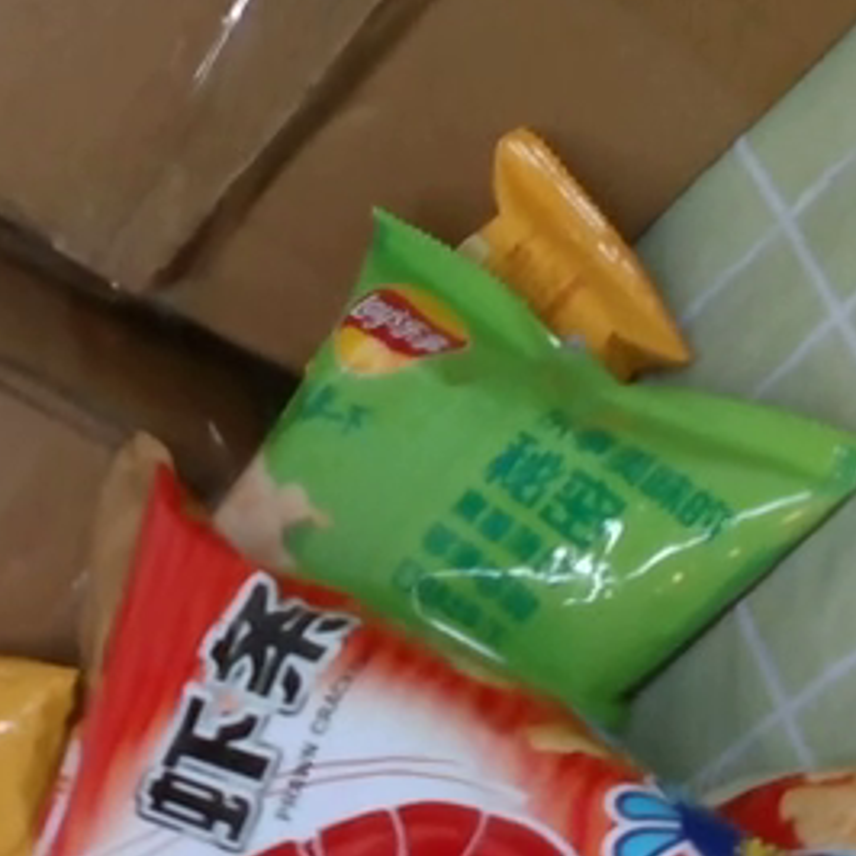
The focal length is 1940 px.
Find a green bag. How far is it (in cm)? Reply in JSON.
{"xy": [551, 519], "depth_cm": 41.6}
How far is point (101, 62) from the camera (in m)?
0.460
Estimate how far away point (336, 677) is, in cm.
36.7
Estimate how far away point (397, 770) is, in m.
0.353
